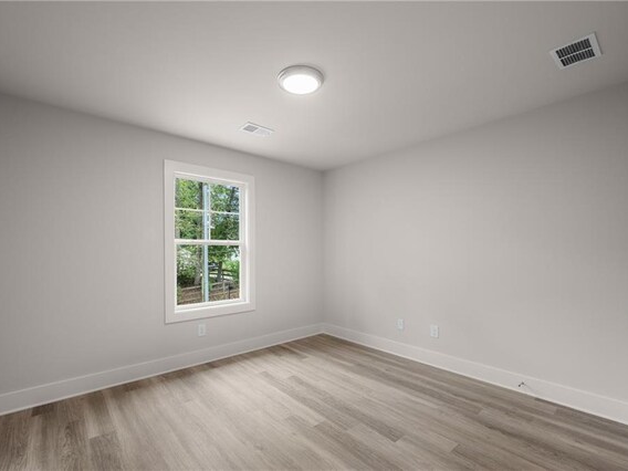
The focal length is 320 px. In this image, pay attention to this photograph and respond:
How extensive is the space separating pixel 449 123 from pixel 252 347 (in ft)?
11.1

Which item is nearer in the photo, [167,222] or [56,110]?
[56,110]

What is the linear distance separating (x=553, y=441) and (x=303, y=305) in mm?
3061

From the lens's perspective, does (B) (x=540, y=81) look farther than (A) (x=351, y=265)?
No

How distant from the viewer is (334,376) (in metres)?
3.15

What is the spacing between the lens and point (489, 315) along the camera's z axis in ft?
10.2

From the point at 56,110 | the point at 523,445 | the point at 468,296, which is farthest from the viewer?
the point at 468,296

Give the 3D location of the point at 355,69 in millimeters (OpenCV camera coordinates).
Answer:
(285, -1157, 2215)

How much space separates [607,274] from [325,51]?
8.75ft

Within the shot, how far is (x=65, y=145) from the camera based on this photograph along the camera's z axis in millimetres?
2715

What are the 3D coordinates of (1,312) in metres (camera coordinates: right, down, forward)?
(-2.41, 0.59, 2.39)

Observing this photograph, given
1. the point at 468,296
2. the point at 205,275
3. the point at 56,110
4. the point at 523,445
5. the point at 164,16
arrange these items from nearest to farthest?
the point at 164,16 < the point at 523,445 < the point at 56,110 < the point at 468,296 < the point at 205,275

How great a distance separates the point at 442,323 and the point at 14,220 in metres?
4.03

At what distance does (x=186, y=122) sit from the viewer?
3.06 m

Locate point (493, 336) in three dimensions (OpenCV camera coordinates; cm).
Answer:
(171, 96, 306)

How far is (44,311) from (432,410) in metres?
3.24

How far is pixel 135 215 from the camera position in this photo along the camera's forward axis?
3108 millimetres

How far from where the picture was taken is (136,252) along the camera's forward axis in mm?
3104

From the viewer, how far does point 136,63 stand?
209cm

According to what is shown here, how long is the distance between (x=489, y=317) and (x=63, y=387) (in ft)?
12.7

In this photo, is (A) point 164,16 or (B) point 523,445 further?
(B) point 523,445

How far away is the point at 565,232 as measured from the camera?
8.78 ft

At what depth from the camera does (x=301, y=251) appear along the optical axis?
4.64 m
